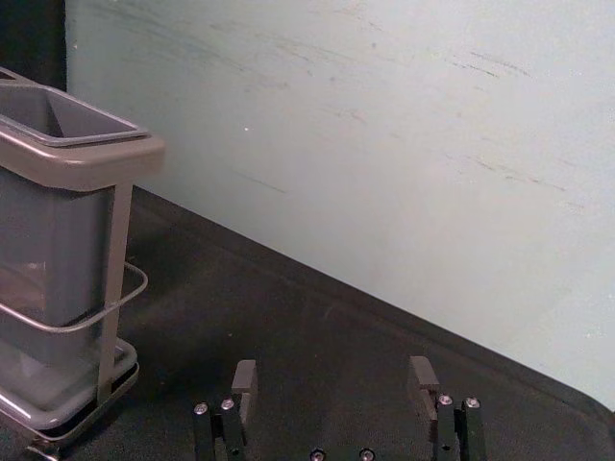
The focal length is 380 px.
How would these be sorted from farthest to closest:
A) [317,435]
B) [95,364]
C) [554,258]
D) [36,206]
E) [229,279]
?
[554,258], [229,279], [317,435], [95,364], [36,206]

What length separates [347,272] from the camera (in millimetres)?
745

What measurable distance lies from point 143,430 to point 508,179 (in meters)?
0.595

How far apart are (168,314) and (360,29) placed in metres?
0.518

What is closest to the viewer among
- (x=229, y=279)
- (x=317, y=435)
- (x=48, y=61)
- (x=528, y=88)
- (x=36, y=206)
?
(x=36, y=206)

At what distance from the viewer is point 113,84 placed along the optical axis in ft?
2.497

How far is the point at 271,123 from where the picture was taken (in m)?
0.687

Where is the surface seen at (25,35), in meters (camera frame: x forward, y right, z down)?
(0.706, -0.529, -0.370)

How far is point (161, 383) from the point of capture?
25.0 centimetres

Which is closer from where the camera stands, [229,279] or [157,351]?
[157,351]

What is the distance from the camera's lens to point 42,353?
0.608 feet

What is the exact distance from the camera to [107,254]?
0.172 metres

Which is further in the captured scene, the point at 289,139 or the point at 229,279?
the point at 289,139

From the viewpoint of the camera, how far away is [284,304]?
1.163ft

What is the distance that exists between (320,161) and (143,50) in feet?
1.320

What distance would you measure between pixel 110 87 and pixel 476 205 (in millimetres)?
741

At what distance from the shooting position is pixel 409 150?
0.629 m

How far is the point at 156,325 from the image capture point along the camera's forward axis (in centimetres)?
29.0

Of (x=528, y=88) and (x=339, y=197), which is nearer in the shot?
(x=528, y=88)

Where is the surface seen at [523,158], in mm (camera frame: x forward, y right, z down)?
(580, 334, -112)

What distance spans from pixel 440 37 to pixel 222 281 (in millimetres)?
482

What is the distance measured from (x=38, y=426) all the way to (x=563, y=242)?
690 mm

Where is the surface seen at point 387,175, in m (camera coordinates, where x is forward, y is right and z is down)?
(0.655, 0.140, -0.097)
